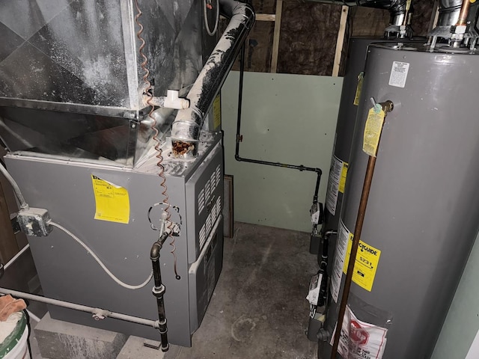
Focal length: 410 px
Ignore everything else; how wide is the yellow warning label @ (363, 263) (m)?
0.12m

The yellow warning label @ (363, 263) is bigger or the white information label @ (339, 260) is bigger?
the white information label

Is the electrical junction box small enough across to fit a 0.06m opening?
no

